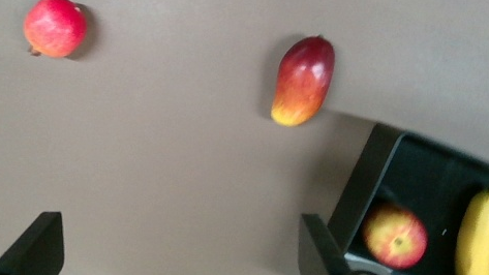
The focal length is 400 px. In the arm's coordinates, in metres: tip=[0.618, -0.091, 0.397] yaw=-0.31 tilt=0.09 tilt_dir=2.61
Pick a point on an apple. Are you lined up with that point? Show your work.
Apple: pixel (394, 234)
Going straight down, the gripper lands at: (223, 107)
Error right in the image ≈ 0.213 m
Error up in the image ≈ -0.152 m
Image right, in the arm's axes = (cos(yaw), sin(yaw)) = (cos(-0.31), sin(-0.31)) = (0.952, -0.305)
Image up, in the arm's axes = (-sin(yaw), cos(yaw)) = (0.305, 0.952)
Move = error right · image right + error up · image up = 0.213 · (0.952, -0.305) + (-0.152) · (0.305, 0.952) = (0.156, -0.210) m
Goal = tip + move = (0.618, -0.091) + (0.156, -0.210) = (0.774, -0.301) m
Distance to move = √(0.156² + (-0.210)²) = 0.262 m
Lined up (within 0.02 m)? 0.262 ≥ 0.02, so no
